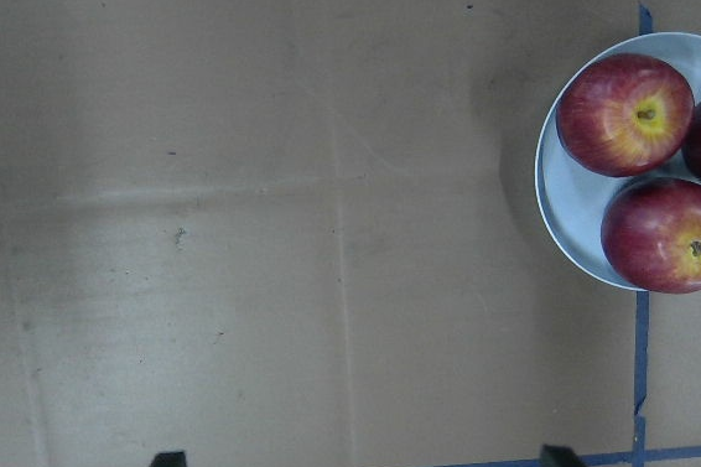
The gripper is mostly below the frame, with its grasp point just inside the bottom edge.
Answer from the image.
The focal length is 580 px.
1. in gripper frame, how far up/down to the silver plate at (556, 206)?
64 mm up
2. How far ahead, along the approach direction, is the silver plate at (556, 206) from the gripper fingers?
around 280 mm
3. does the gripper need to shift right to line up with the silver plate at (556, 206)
yep
